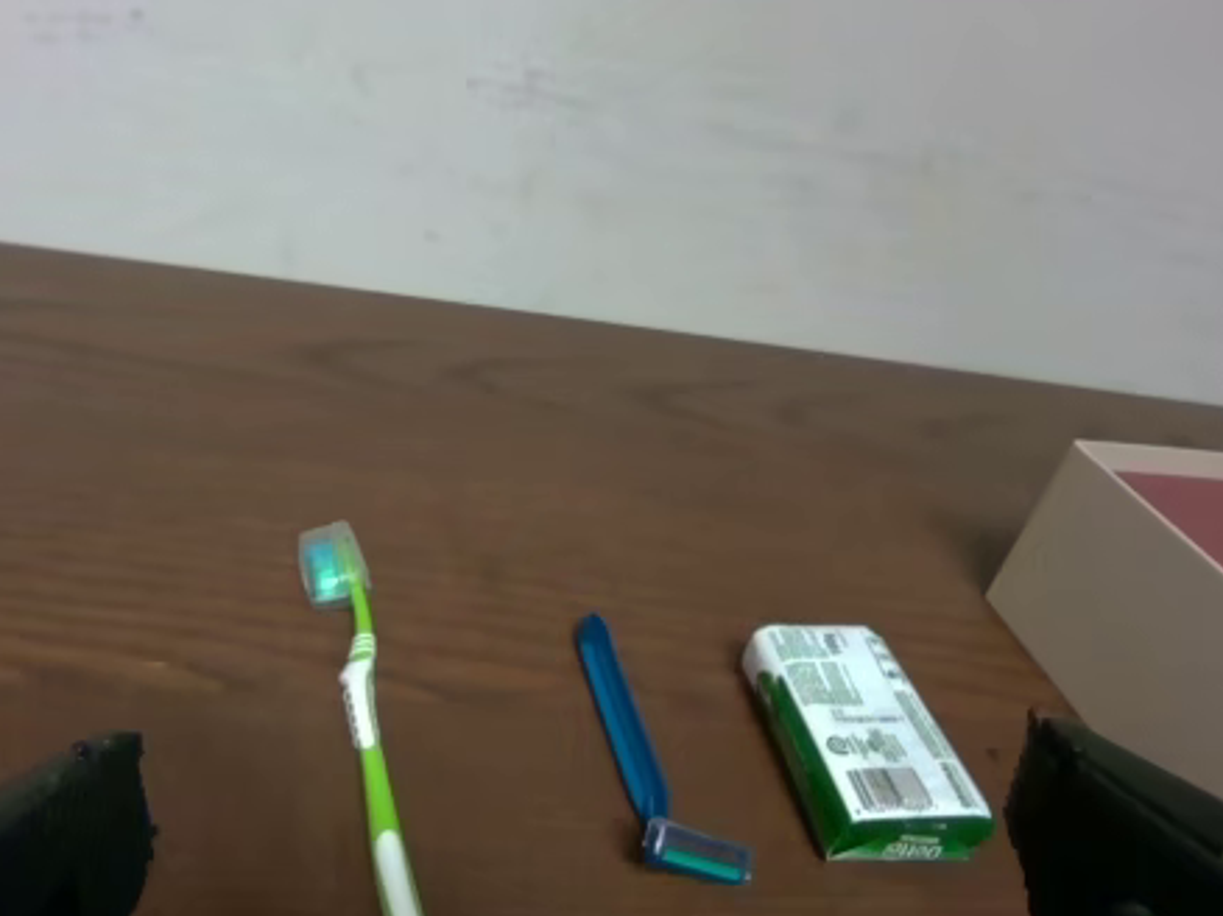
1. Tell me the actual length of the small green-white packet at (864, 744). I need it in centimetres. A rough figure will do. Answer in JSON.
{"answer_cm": 9}
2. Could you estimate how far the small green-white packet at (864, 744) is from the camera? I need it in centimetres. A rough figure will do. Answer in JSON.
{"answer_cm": 30}
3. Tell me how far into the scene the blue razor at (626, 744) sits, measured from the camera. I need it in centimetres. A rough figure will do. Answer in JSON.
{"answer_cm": 31}
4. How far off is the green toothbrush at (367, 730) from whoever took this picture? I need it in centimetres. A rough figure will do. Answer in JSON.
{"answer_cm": 29}
